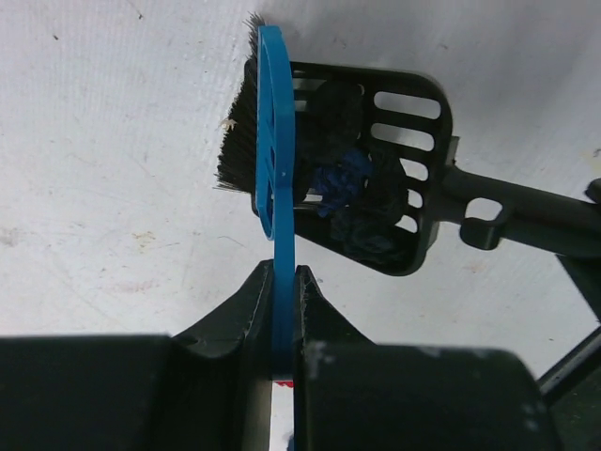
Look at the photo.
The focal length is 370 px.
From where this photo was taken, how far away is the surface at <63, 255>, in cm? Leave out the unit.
26.5

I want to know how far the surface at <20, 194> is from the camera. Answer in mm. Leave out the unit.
239

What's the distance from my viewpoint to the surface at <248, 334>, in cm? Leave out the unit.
8.2

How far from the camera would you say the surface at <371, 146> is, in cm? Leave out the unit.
18.7

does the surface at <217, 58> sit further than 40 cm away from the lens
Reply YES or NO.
NO

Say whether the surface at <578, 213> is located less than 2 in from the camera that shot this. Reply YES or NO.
NO

